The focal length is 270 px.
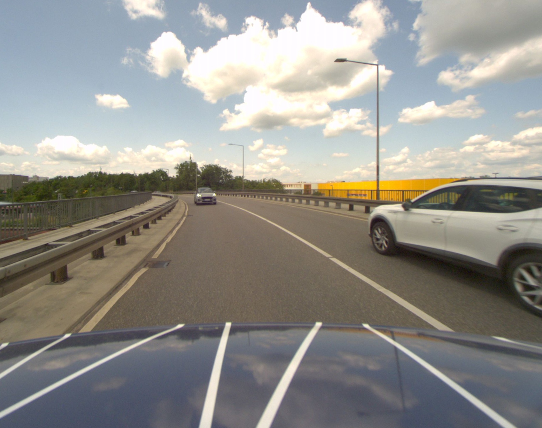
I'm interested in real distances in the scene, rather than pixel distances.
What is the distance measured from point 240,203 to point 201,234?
50.3 ft

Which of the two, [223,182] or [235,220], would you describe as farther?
[223,182]

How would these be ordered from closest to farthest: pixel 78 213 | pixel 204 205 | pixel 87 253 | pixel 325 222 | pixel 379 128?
pixel 87 253
pixel 78 213
pixel 325 222
pixel 379 128
pixel 204 205

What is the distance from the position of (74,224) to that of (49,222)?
1573mm

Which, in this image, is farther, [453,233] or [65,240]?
[65,240]

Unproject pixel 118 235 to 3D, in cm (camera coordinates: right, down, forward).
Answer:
(-327, 48, 537)

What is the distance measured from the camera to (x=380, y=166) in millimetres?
16799

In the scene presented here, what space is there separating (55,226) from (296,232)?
793cm

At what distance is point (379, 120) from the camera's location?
54.2 feet

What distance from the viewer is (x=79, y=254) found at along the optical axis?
3845 mm

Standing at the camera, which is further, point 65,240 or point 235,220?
point 235,220

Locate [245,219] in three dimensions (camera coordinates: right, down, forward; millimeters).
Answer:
(-1332, 260, 13324)

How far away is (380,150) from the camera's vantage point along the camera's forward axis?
1664cm

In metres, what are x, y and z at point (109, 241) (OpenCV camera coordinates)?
(-3.28, 0.59, 5.08)

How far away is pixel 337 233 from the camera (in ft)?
30.6

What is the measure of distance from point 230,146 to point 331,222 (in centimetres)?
3613

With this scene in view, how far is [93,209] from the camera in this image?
10.5 meters

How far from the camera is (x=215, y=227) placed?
1085 centimetres

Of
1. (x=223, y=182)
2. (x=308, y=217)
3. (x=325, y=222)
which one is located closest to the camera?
(x=325, y=222)

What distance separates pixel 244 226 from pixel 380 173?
995 centimetres

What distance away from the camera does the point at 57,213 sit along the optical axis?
306 inches

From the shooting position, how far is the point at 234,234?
30.8 ft

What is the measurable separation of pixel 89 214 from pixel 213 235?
18.4ft
